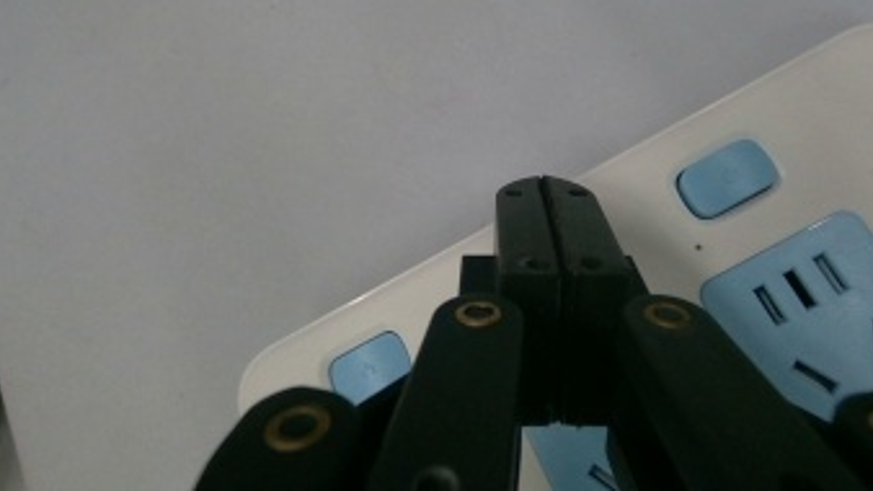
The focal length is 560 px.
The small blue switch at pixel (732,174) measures 1.1 centimetres across.
